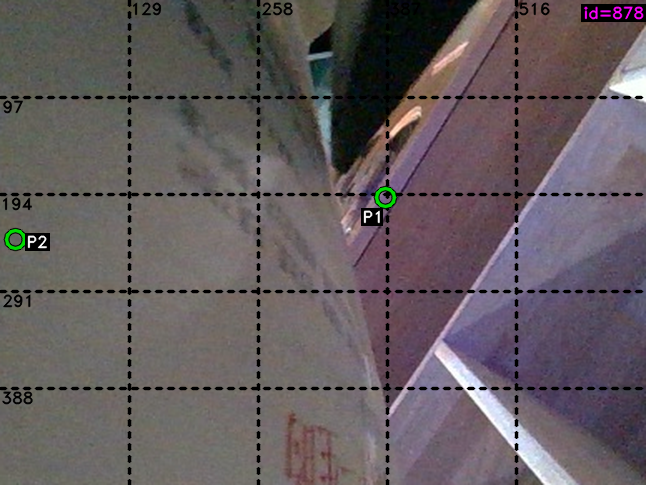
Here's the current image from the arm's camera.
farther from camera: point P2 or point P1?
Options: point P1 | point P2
point P1
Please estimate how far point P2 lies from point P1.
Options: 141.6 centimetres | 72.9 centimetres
72.9 centimetres
